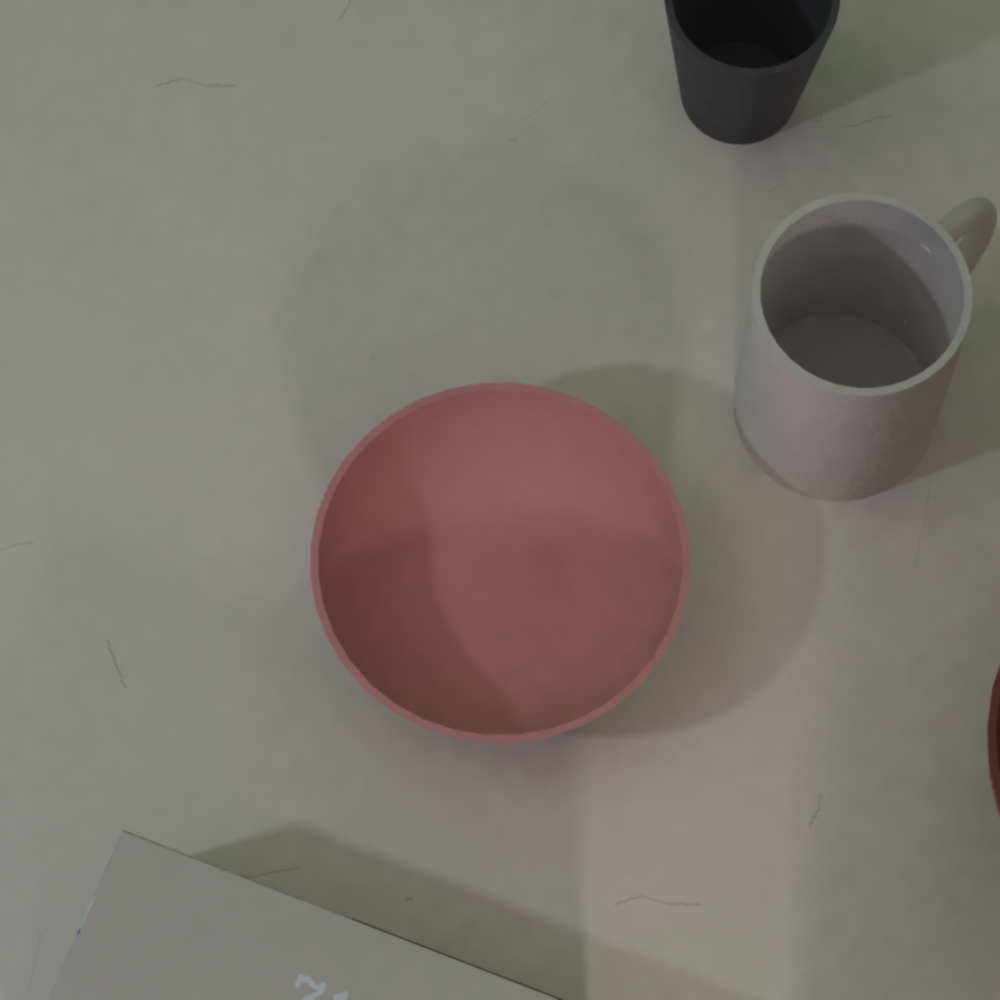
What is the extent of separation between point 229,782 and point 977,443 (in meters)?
0.32

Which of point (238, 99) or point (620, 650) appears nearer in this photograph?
point (620, 650)

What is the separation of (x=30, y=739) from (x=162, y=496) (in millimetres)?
107

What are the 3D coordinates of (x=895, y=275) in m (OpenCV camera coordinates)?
(0.148, -0.084, 1.333)

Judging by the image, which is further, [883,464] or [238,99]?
[238,99]

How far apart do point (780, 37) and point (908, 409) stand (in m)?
0.20

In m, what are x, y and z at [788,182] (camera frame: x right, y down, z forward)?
(0.114, -0.125, 1.406)

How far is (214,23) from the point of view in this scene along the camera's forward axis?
1.43 metres

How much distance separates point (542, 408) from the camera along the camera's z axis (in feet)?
4.38

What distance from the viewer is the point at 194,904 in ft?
4.08

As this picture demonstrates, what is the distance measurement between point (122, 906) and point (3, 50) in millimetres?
376

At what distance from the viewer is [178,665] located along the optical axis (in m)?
1.34

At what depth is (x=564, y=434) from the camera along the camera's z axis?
1.34 m

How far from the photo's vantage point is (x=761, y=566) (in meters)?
1.35

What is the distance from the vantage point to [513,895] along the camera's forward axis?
1309 mm

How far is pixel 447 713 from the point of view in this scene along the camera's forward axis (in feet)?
4.30
